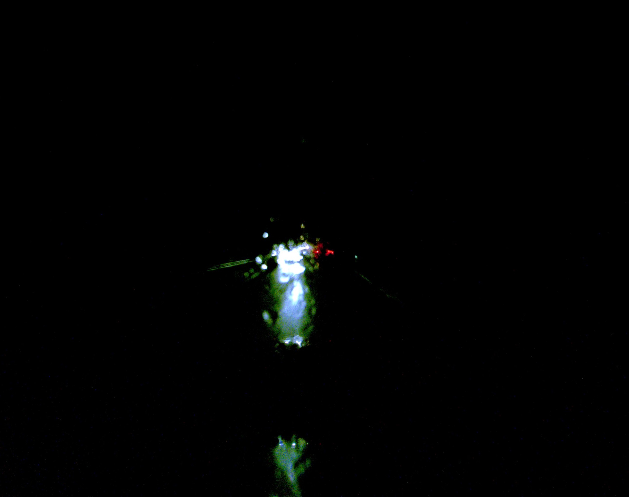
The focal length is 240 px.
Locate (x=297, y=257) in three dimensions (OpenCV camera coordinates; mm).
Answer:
(-2317, 1169, 25847)

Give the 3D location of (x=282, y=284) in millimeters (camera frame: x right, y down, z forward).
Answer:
(-1472, 1509, 9543)

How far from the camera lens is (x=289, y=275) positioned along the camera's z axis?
12254mm

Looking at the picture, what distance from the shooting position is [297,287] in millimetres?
8829

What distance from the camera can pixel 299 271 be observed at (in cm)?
1422

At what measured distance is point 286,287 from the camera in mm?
8708

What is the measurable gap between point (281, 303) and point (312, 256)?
2472 centimetres

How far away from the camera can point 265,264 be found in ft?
74.5

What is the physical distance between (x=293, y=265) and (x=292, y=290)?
17.8m

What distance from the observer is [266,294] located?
7.35 meters

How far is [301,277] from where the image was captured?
38.6 feet

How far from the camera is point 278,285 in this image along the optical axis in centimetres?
921

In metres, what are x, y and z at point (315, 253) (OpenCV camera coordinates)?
(-0.41, 0.81, 31.28)

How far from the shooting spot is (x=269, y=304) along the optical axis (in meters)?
6.47
